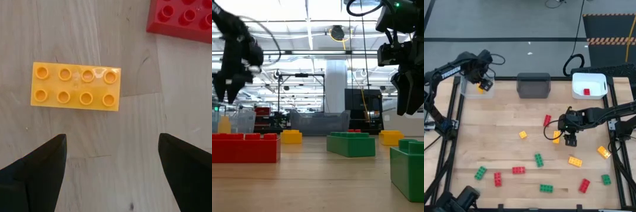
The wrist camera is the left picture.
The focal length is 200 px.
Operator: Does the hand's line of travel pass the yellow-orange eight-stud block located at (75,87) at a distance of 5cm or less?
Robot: yes
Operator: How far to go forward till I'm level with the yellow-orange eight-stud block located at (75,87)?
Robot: Looks like 40mm.
